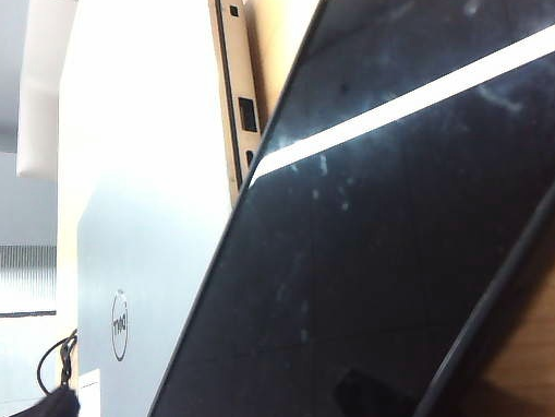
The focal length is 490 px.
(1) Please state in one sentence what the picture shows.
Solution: The picture shows a silver Dell laptop next to a smudged, glossy black panel, viewed at close range and at a tilted angle.
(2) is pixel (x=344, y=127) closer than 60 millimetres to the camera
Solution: No.
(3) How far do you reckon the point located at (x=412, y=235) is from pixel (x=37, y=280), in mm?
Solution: 3607
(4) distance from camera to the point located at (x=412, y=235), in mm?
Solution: 80
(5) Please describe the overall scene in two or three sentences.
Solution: The photograph is a tilted close-up of a silver Dell laptop beside a glossy black panel. The panel is smudged and reflects a bright white streak of light. A wooden-looking surface is partly visible, and a dark cable appears towards the lower left.
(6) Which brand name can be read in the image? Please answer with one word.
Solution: Dell
